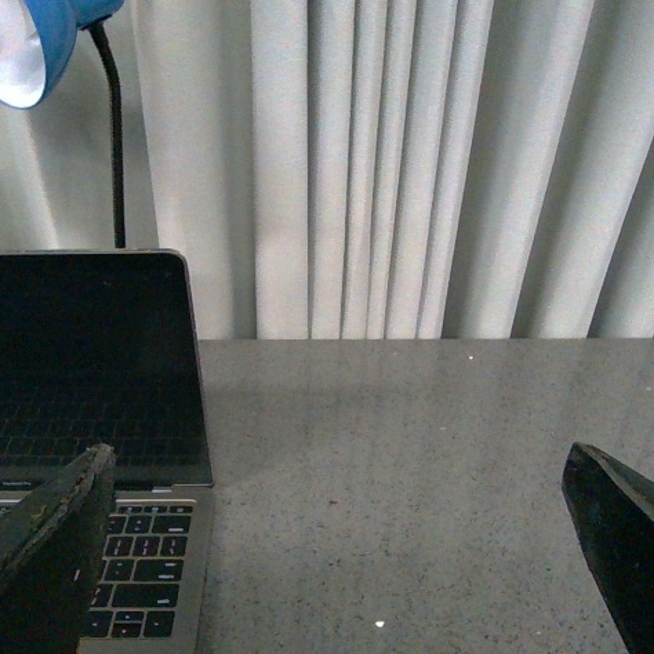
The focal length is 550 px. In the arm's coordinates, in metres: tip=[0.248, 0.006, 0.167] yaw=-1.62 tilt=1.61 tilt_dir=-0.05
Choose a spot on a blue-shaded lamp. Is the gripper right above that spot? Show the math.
Blue-shaded lamp: at (17, 43)
Going straight down, the gripper lands: below the picture
Offset right in the picture ≈ -0.185 m
Offset up in the picture ≈ 0.328 m
Picture right, in the arm's axes = (cos(yaw), sin(yaw)) = (cos(-1.62), sin(-1.62)) = (-0.049, -0.999)
Picture up, in the arm's axes = (-sin(yaw), cos(yaw)) = (0.999, -0.049)
Move = offset right * picture right + offset up * picture up = -0.185 * (-0.049, -0.999) + 0.328 * (0.999, -0.049) = (0.337, 0.169) m
New position = tip + move = (0.248, 0.006) + (0.337, 0.169) = (0.585, 0.175) m
Distance to move = sqrt(0.337^2 + 0.169^2) = 0.377 m
Lined up (within 0.02 m)? 0.377 >= 0.02, so no
